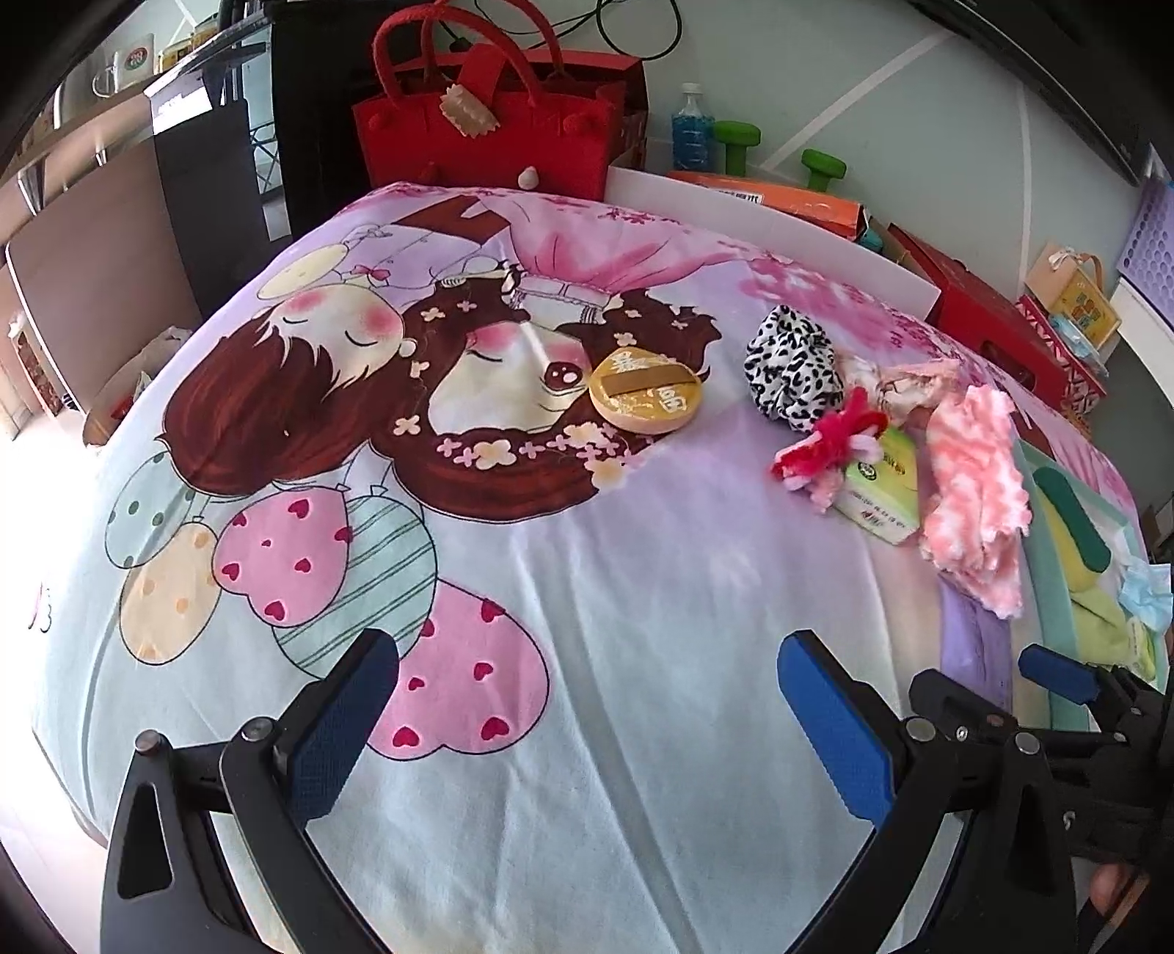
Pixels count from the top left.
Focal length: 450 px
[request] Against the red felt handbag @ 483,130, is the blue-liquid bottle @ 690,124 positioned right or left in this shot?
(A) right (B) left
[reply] A
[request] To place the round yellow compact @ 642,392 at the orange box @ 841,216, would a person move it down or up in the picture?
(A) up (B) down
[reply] A
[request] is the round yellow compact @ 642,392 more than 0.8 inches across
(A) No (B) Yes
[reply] B
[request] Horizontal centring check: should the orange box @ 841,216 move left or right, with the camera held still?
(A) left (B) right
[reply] A
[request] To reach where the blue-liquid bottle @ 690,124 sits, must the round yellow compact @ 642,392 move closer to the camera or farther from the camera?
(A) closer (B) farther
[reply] B
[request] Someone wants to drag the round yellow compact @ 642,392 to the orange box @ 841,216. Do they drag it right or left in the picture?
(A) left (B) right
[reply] B
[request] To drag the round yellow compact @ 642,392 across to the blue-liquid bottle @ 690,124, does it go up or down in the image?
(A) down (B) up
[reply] B
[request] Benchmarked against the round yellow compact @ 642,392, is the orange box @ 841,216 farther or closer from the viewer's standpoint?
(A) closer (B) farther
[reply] B
